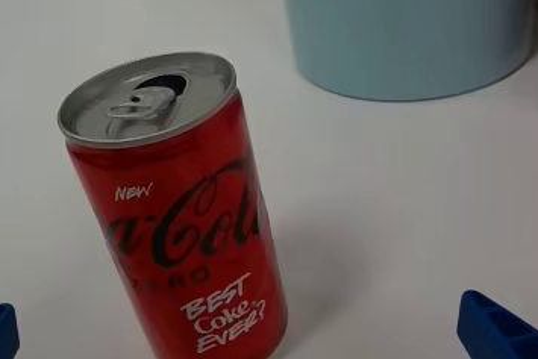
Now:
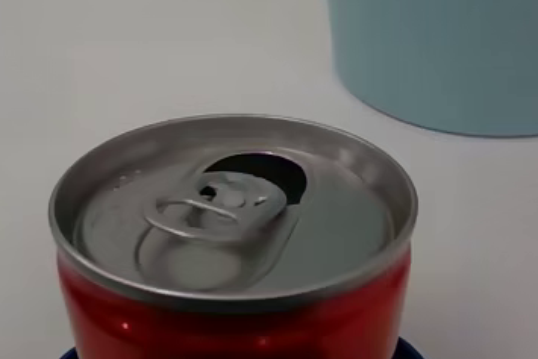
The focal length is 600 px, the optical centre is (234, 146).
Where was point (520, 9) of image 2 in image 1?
[408, 4]
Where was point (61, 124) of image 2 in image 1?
hidden
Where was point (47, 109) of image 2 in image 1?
hidden
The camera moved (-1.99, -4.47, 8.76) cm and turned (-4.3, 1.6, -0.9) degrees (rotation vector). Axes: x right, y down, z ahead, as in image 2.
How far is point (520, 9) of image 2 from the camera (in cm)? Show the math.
Match in image 1: (408, 4)
Lens distortion: small
Corrected for the turn = (408, 4) rotated by (4.3, -1.6, 0.9) degrees = (396, -41)
Parallax in x = 396 - 520 = -124 px
Pixels from centre = 396 - 234 = 162 px
Depth = (focal length · move right - pixels from centre · move ahead) / parallax = (600 · (-1.99) - 162 · 8.76) / (-124) = (-1194 - 1419.12) / (-124) = -2613.12 / (-124) = 21.1 cm
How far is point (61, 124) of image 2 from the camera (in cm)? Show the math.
Match in image 1: hidden, so can't triangulate
Estimated depth ≈ 30.9 cm
